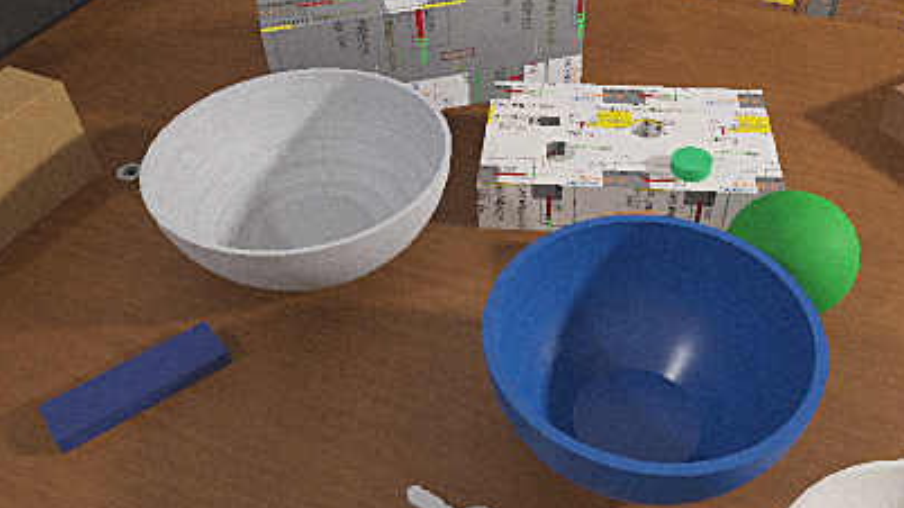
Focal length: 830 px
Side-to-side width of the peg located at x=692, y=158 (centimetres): 2.3 centimeters
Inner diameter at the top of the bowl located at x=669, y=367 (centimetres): 12.9 centimeters
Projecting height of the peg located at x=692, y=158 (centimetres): 0.8 centimeters
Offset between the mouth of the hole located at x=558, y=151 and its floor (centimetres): 1.1 centimeters
